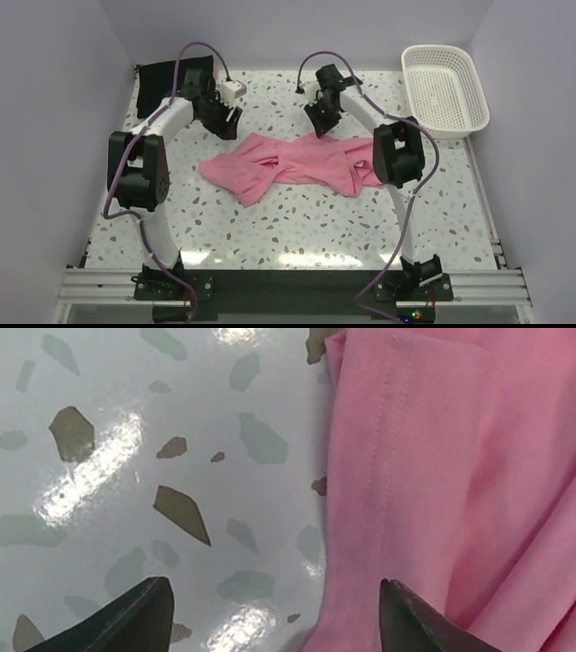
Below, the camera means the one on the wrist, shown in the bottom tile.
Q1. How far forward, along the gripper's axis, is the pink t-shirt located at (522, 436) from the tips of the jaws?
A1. about 7.2 centimetres

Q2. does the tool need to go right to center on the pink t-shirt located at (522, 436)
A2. yes

